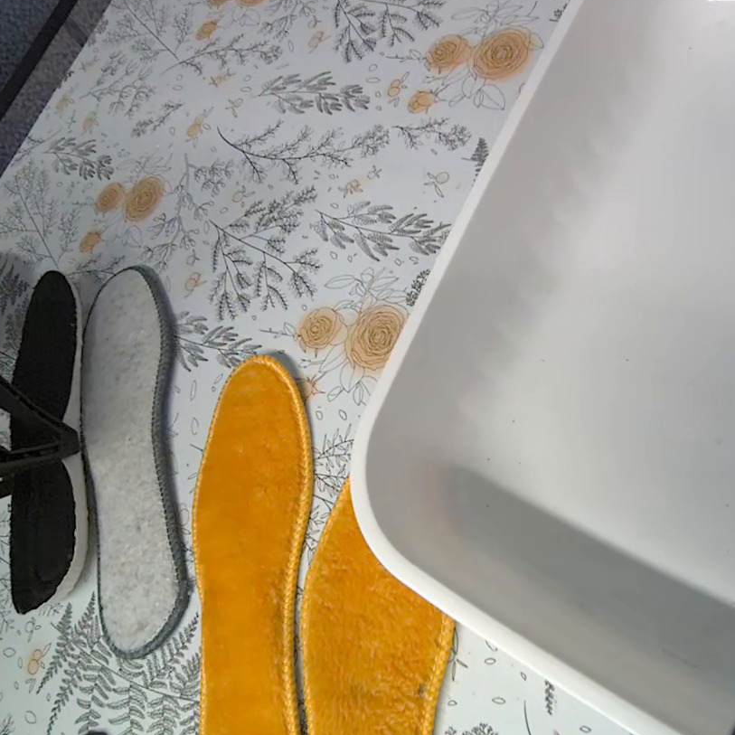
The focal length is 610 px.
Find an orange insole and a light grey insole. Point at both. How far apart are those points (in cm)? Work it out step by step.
Orange insole: pixel (257, 467), depth ~ 34.4 cm
Light grey insole: pixel (130, 351), depth ~ 41.6 cm
Gap in the image plane ~ 12.6 cm
Depth gap = 41.6 - 34.4 = 7.2 cm
Straight-line distance = sqrt(gap in the image plane**2 + depth gap**2) = sqrt(12.6**2 + 7.2**2) = 14.5 cm
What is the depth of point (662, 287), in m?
0.295
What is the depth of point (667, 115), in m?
0.324
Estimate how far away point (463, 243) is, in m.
0.263
